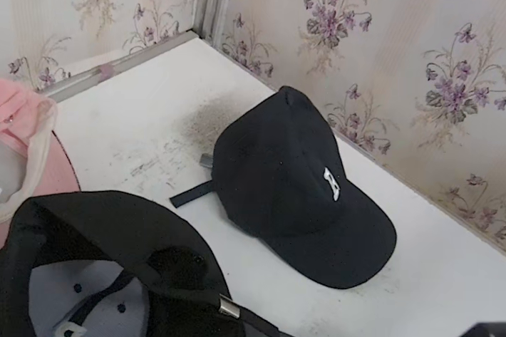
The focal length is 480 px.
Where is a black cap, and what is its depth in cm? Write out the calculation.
Pixel: (292, 201)
Opposite edges: (241, 116), (358, 284)
Size in pixels = √((358 - 241)² + (284 - 116)²) = 205 px
Real size ≈ 22.6 cm
Distance from the camera = focal length · real size / size in pixels = 480 · 22.6 / 205 = 52.9 cm
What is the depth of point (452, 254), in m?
0.618
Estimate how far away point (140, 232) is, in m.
0.418
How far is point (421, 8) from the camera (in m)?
0.650
